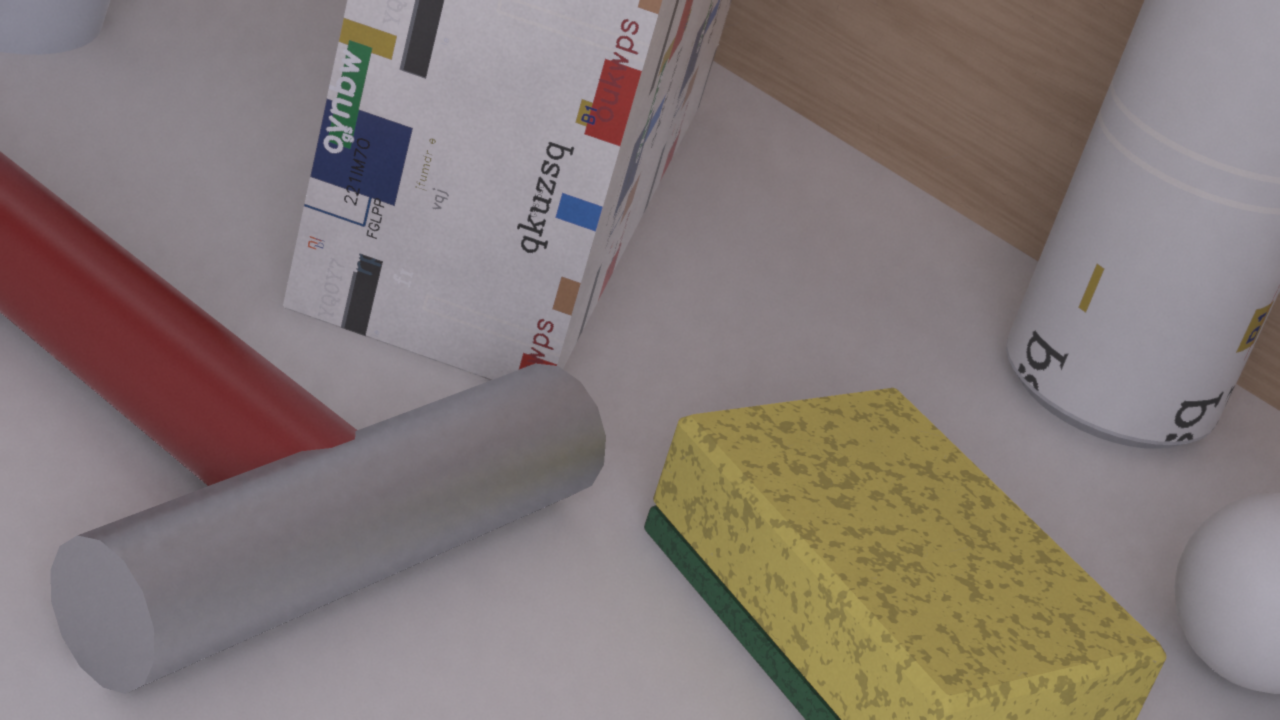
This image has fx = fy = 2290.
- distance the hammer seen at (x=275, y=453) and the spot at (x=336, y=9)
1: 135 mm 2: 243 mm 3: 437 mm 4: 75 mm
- 2
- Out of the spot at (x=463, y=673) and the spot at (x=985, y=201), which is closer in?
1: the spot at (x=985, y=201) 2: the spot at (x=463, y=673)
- 2
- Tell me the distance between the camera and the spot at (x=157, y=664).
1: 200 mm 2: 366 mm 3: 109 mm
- 2
